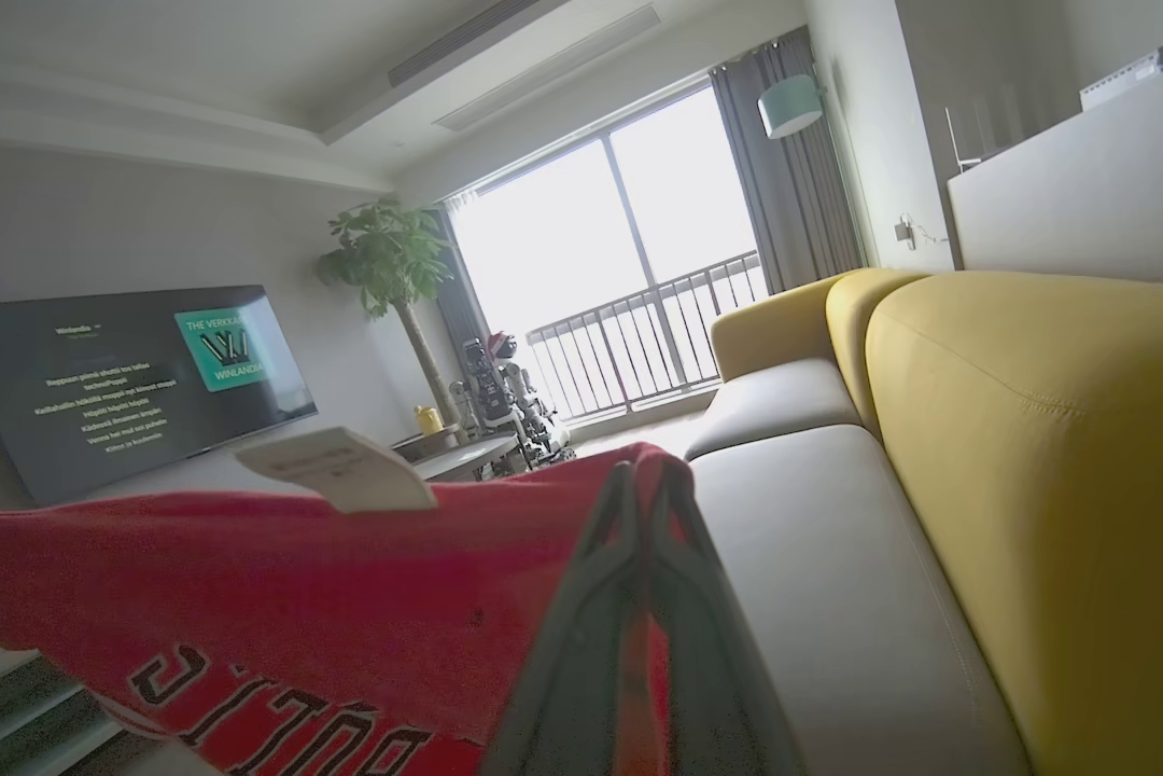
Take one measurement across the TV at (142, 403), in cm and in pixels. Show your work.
True span ≈ 66.4 cm
Edges: (104, 296), (165, 466)
Span in pixels = √((165 − 104)² + (466 − 296)²) = 181 px
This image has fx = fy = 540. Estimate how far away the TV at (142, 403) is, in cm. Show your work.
Depth = focal length × true span ÷ span in pixels = 540 × 66.4 ÷ 181 = 198.1 cm
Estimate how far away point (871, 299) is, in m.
1.492
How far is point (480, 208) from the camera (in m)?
3.504
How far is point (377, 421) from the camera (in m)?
2.933
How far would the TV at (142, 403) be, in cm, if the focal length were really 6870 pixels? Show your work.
Depth = focal length × true span ÷ span in pixels = 6870 × 66.4 ÷ 181 = 2520.3 cm
